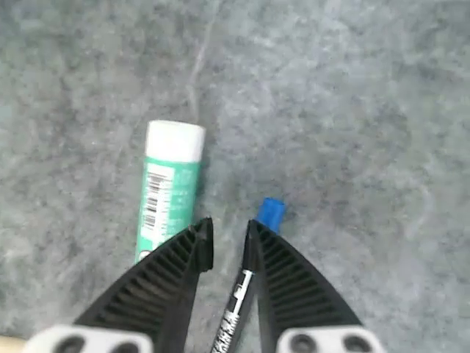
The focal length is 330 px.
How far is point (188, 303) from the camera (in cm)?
10.4
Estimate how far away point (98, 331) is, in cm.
7.4
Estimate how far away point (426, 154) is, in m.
0.131
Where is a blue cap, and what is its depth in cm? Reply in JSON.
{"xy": [271, 212], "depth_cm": 13.0}
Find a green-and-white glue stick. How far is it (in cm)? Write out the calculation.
Position in the image: (169, 191)
Opposite edges: (142, 191), (195, 196)
Size in the image = √((195 - 142)² + (196 - 191)²) = 53 px
Real size ≈ 2.0 cm
Distance = focal length × real size / size in the image = 330 × 2.0 / 53 = 12.5 cm
